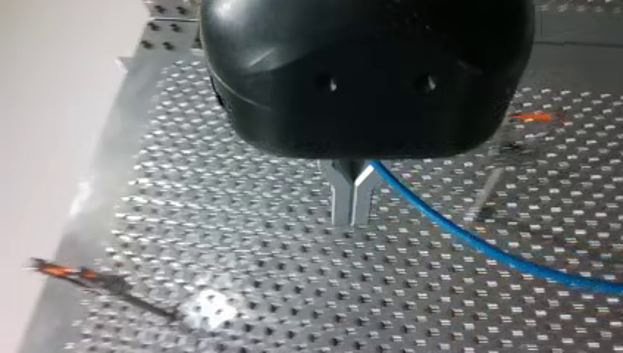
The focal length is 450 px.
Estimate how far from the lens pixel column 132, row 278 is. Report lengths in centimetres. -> The depth is 43.4 cm.
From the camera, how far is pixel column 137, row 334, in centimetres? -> The depth is 41.2 cm.
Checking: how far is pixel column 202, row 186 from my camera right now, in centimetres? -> Maybe 47.2 cm.
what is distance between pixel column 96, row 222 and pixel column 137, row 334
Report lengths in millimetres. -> Looks like 128 mm.
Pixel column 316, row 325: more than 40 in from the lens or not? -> no
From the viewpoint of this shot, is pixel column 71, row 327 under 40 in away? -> yes
